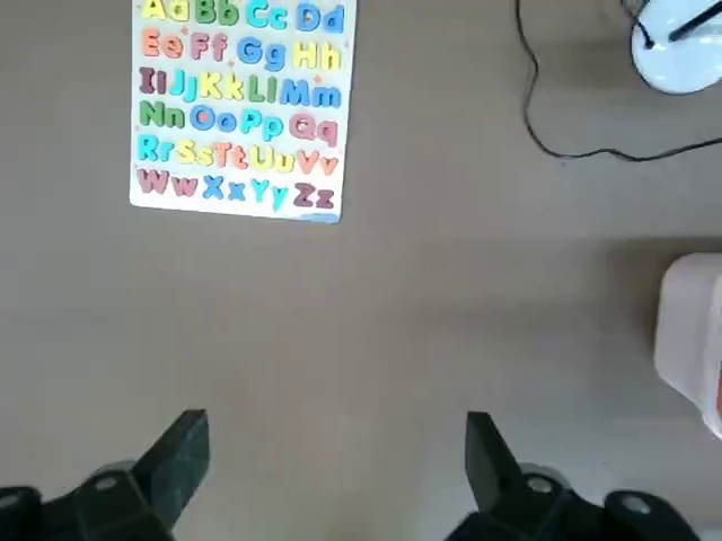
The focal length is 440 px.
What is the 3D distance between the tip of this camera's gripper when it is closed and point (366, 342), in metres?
0.495

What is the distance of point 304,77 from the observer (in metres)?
0.590

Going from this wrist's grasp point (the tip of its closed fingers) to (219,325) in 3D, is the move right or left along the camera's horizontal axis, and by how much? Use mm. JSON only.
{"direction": "left", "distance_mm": 205}

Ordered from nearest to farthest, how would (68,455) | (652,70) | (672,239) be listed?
(652,70)
(672,239)
(68,455)

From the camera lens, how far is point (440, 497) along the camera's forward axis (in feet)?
2.255

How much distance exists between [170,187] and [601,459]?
76.3cm

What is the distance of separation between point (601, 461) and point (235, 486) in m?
0.576

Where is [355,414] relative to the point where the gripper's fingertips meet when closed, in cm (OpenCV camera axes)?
(-0.2, 15.9, 51.2)

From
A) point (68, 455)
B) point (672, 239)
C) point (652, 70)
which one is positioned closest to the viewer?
point (652, 70)

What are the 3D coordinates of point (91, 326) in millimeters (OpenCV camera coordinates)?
(-409, 75, 655)

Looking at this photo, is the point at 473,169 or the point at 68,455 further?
the point at 68,455

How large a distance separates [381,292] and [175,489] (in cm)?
52.6

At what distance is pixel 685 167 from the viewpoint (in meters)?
0.600

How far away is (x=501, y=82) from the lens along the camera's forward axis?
58.8cm

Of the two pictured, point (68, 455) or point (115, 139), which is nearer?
point (115, 139)

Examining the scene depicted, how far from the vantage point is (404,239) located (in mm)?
624

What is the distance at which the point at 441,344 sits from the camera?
648 millimetres

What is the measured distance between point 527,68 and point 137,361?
70.2 cm

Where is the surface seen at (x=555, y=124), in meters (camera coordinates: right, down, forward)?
(0.264, -0.209, 0.595)

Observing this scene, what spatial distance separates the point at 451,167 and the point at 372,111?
0.133m

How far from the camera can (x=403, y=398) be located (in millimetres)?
662

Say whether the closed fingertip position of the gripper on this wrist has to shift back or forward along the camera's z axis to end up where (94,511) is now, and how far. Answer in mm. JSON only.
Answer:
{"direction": "back", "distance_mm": 68}

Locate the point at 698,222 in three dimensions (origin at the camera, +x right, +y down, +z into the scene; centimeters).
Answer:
(47.4, -7.7, 61.2)

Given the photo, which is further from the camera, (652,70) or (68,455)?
(68,455)

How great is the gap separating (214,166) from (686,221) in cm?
66.8

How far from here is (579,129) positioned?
59.5 centimetres

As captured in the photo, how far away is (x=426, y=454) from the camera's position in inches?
26.61
